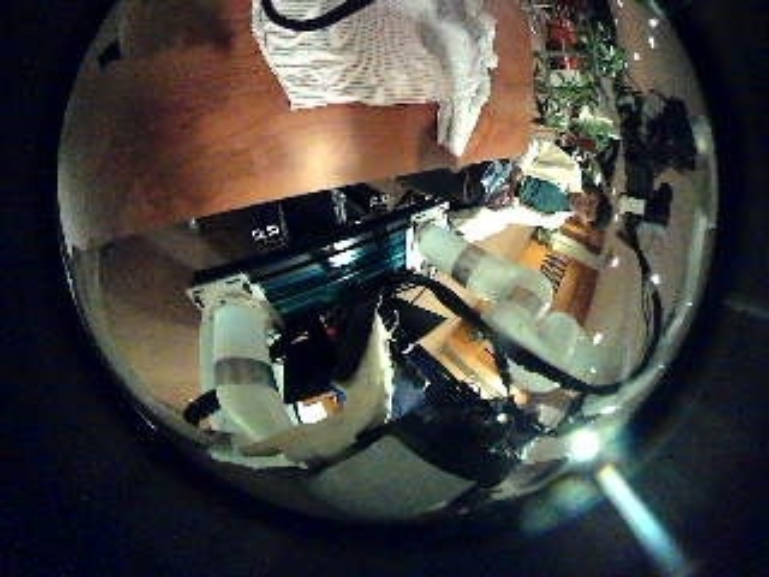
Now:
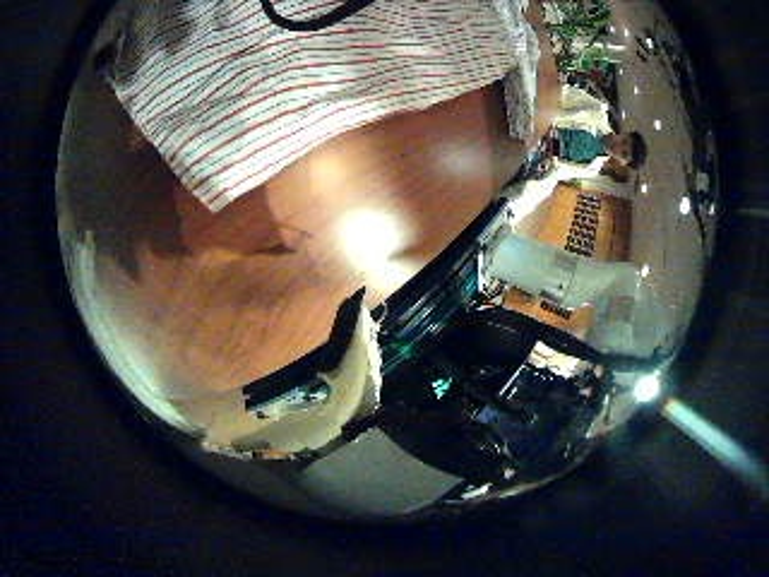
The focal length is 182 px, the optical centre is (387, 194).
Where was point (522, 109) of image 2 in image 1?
[447, 126]
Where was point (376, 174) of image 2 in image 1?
[345, 123]
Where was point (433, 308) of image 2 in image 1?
[364, 254]
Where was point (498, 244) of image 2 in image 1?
[427, 227]
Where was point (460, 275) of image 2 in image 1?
[390, 237]
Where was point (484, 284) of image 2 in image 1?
[411, 261]
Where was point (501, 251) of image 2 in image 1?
[428, 233]
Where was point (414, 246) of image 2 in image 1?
[353, 164]
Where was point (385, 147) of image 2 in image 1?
[352, 115]
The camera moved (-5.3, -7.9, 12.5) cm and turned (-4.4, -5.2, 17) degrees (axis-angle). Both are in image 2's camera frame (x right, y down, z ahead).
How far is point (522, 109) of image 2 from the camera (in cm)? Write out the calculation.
Same point in image 1: (447, 126)
Lens distortion: too large to triangulate
Depth ≈ 15.0 cm
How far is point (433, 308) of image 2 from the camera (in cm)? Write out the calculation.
Same point in image 1: (364, 254)
Lens distortion: too large to triangulate
Depth ≈ 25.1 cm
